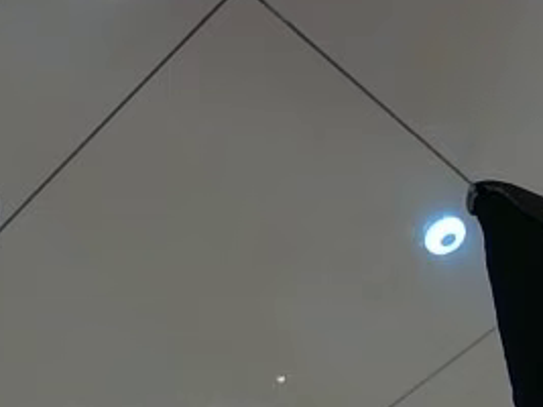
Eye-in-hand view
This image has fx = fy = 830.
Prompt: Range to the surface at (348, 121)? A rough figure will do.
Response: I'd estimate 784 mm.

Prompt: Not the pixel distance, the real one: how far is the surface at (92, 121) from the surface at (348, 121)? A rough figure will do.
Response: Around 241 mm.

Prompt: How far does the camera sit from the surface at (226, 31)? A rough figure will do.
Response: That's 688 mm.

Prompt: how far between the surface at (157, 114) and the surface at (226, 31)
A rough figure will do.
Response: Estimated: 98 mm.

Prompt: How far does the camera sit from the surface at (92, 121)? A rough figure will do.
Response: Around 699 mm.

